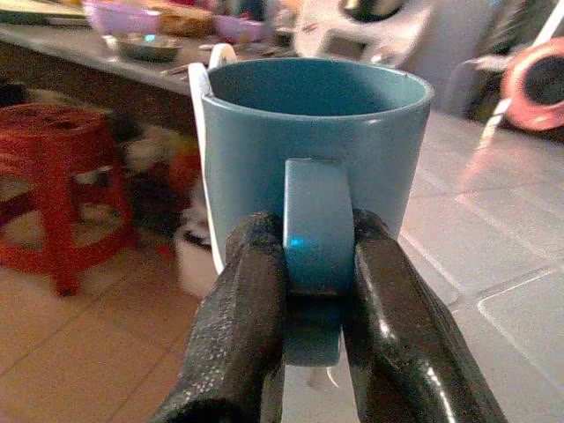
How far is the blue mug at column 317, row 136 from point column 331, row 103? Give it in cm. 8.2 cm
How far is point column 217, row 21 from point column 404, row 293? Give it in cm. 105.1 cm
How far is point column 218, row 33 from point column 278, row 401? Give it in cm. 105.1 cm
